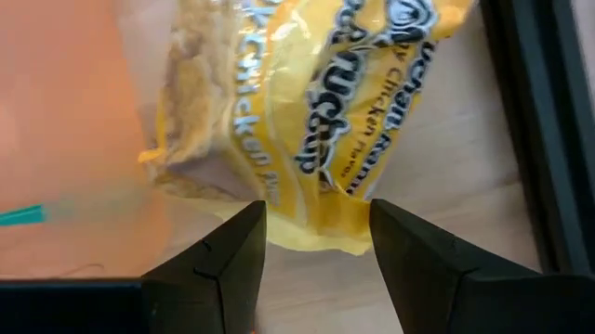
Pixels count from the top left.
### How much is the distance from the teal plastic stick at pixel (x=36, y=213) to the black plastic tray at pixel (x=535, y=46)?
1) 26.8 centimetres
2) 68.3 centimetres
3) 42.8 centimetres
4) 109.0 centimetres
1

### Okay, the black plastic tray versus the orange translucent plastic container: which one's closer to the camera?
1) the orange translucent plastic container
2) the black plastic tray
2

